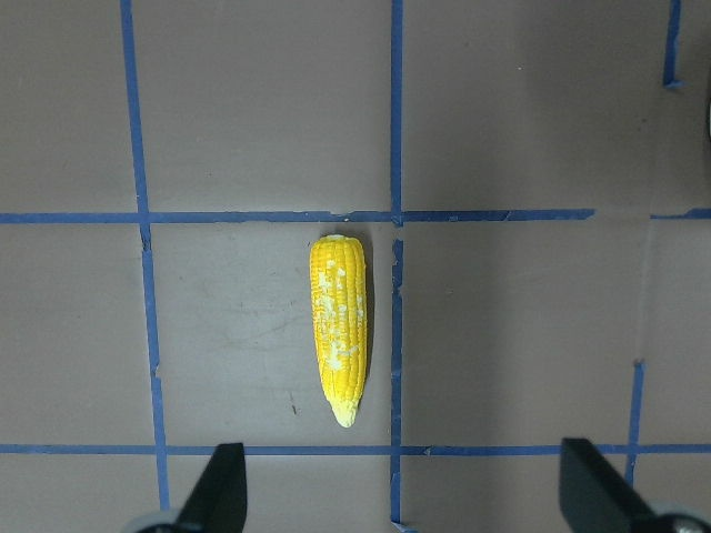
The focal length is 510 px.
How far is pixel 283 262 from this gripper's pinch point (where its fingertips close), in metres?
0.348

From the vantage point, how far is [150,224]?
0.486 m

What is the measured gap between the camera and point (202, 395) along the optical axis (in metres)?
0.516

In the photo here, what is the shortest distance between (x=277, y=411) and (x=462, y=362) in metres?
0.193

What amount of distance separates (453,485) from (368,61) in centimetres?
42.6

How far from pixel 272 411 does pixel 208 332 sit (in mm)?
103

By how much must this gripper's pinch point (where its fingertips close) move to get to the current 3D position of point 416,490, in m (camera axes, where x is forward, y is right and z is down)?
(0.372, 0.046, 0.175)

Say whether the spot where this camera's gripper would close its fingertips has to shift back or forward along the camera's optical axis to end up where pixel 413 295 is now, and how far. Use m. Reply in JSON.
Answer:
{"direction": "forward", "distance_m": 0.337}

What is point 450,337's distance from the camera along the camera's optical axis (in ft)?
1.653

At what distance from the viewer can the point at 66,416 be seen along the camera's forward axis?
521mm

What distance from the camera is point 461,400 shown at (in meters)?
0.515

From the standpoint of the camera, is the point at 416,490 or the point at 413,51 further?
the point at 416,490

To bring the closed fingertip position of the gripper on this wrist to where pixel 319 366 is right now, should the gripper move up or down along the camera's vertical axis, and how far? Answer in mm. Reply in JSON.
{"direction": "down", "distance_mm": 37}

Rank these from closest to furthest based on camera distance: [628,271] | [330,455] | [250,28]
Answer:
1. [250,28]
2. [628,271]
3. [330,455]

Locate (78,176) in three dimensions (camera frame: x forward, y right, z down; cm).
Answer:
(47.8, -26.3, -8.4)

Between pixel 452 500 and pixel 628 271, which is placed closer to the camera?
pixel 628 271

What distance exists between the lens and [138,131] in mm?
470

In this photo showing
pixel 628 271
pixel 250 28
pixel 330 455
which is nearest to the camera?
pixel 250 28

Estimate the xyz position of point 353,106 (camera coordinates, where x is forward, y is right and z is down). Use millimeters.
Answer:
(465, -6, -145)

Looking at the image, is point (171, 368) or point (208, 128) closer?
point (208, 128)

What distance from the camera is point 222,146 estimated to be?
1.550 feet

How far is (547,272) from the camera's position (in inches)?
19.34

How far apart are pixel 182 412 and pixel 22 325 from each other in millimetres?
177

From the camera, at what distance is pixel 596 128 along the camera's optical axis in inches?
18.39

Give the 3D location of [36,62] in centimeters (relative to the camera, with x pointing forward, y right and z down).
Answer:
(46.0, -29.2, -18.3)

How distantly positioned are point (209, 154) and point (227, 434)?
0.279 m

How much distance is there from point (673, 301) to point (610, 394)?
11.0 cm
